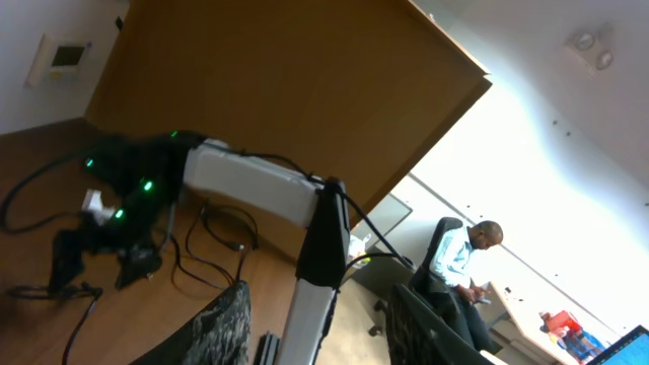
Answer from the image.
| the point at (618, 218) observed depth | 2.4 m |
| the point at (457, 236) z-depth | 2.6 m |
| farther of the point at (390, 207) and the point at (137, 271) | the point at (390, 207) |
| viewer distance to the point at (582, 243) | 2.5 m |
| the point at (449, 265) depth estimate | 2.6 m |
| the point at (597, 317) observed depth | 2.7 m |
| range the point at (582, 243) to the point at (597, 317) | 0.7 m |
